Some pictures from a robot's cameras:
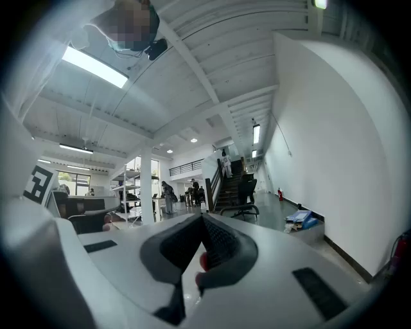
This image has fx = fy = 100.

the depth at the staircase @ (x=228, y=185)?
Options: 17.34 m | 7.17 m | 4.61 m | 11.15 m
4.61 m

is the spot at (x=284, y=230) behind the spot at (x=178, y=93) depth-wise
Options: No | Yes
No

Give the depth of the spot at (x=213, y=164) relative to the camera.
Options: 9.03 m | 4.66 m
4.66 m

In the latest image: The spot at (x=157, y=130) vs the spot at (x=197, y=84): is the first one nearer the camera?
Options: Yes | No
No

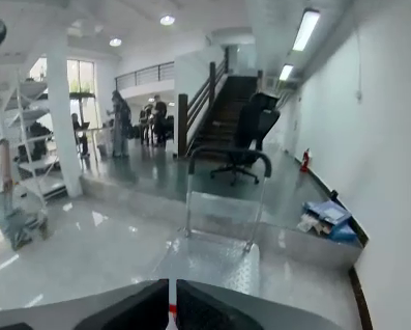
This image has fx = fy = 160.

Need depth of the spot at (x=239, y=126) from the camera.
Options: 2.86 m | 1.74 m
1.74 m

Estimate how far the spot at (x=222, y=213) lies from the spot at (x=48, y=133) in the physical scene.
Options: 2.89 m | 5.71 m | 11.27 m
2.89 m

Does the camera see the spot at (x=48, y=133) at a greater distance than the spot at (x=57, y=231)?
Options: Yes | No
Yes

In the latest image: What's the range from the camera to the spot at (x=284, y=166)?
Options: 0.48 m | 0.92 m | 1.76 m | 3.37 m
3.37 m

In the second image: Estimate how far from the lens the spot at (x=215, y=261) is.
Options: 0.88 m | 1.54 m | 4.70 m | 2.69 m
0.88 m

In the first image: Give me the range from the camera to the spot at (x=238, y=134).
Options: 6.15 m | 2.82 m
2.82 m

